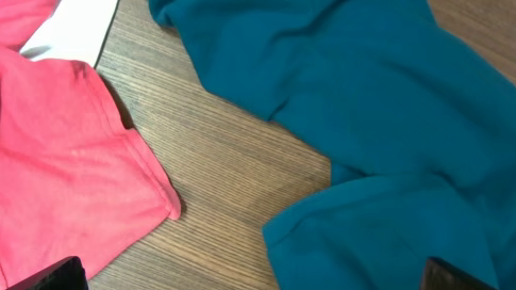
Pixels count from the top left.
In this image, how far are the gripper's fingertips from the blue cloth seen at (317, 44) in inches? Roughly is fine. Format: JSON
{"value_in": 10}
